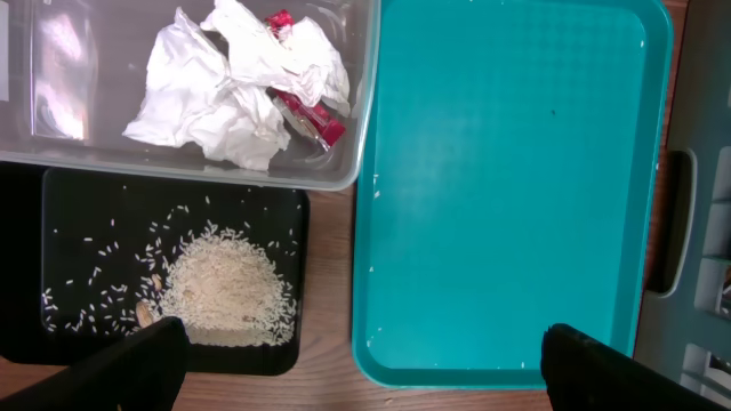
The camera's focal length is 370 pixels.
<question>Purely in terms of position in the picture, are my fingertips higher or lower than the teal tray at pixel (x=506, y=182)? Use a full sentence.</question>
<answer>In the picture, the fingertips appear lower than the teal tray at pixel (x=506, y=182).</answer>
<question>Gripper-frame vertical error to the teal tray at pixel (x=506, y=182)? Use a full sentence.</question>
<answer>The TCP, moving up or down in gripper coordinates to center on the teal tray at pixel (x=506, y=182), needs to go 7.3 cm down.</answer>
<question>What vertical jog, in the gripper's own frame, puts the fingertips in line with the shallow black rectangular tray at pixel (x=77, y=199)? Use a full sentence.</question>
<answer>The gripper's vertical error to the shallow black rectangular tray at pixel (x=77, y=199), expressed in its own frame, is 7.8 cm down.</answer>
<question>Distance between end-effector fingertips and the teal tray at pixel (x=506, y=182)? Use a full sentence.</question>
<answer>The teal tray at pixel (x=506, y=182) lies roughly 32.7 cm from the fingertips.</answer>
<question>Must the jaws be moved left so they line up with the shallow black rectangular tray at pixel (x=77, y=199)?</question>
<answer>yes</answer>
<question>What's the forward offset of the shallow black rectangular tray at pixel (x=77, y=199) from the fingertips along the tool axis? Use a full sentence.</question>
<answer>The forward offset of the shallow black rectangular tray at pixel (x=77, y=199) from the gripper's fingertips along the gripper's axis is 25.0 cm.</answer>
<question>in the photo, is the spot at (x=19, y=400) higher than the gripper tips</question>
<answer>No.</answer>
